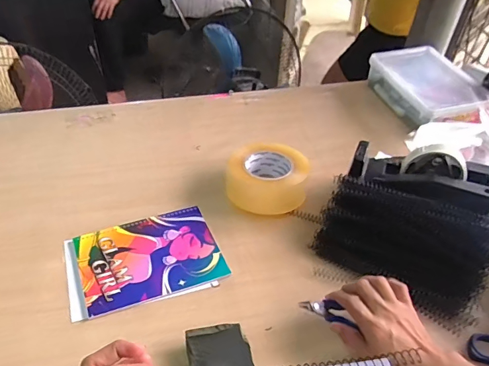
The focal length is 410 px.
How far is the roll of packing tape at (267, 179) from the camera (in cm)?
66.3
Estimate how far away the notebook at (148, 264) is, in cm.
59.0
